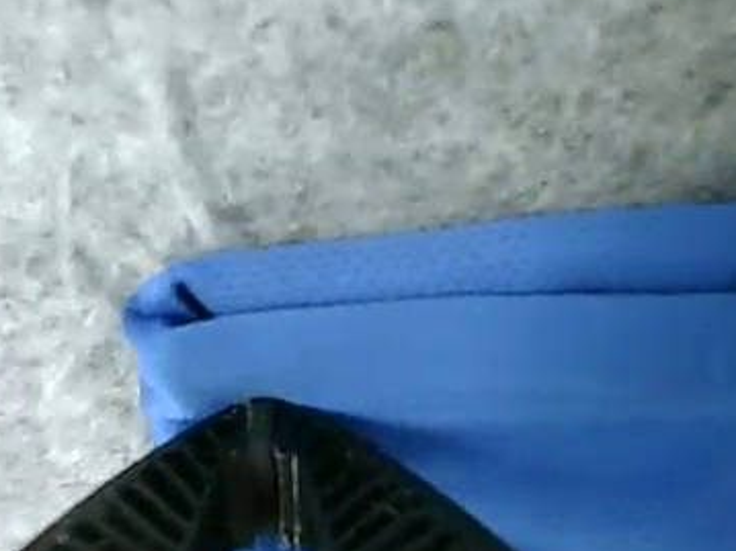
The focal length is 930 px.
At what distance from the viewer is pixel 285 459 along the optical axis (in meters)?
0.115

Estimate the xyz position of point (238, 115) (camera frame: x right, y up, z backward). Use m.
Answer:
(-0.014, 0.017, -0.101)

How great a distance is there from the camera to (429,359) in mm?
111

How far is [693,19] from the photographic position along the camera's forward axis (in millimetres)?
97

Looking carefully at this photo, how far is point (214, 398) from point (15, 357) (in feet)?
0.087

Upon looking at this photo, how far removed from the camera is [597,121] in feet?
0.338

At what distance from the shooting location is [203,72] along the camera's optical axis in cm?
9.8

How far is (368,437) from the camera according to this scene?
0.117 meters

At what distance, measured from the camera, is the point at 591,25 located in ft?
0.319

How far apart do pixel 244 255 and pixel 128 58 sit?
0.087 ft

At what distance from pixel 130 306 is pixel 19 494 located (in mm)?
38

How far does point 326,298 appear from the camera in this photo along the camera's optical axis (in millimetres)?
110

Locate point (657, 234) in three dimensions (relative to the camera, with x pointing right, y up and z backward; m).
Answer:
(0.032, 0.005, -0.107)

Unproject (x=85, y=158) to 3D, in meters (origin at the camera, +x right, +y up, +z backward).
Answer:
(-0.032, 0.013, -0.103)

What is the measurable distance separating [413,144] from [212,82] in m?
0.023

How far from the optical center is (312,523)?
0.344 ft
